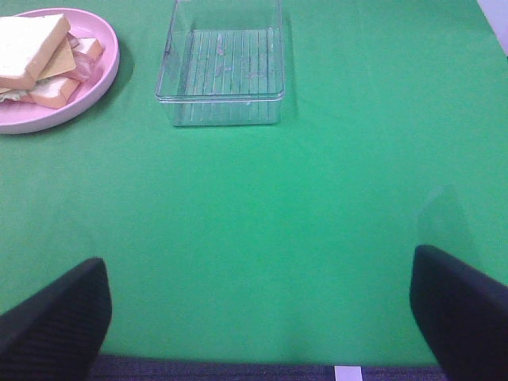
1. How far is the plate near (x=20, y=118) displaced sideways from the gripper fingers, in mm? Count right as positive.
-253
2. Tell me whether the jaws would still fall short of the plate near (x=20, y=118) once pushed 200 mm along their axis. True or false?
True.
